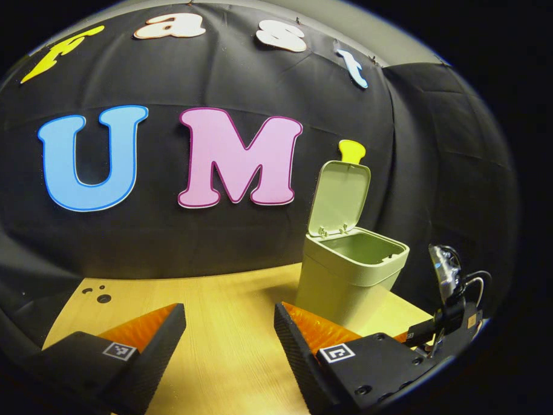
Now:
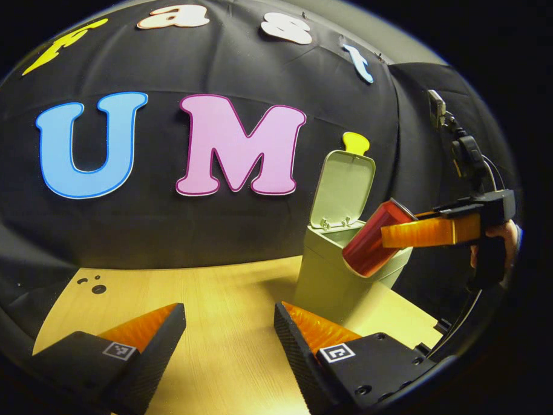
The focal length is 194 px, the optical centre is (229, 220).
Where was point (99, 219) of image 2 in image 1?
[103, 231]
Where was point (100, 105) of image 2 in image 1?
[101, 119]
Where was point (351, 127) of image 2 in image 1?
[347, 134]
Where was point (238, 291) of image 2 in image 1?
[240, 299]
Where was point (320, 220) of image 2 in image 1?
[318, 228]
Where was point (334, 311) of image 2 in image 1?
[333, 314]
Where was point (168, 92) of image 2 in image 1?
[168, 105]
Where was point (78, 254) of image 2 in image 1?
[82, 265]
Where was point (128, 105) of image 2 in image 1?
[129, 119]
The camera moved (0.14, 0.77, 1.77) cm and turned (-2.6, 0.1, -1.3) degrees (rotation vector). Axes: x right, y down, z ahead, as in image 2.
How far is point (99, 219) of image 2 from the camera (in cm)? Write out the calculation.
In image 1: (103, 231)
Lens distortion: too large to triangulate
Estimated depth ≈ 47.3 cm
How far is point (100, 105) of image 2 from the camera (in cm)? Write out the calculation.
In image 1: (101, 119)
Lens distortion: too large to triangulate
Estimated depth ≈ 29.9 cm
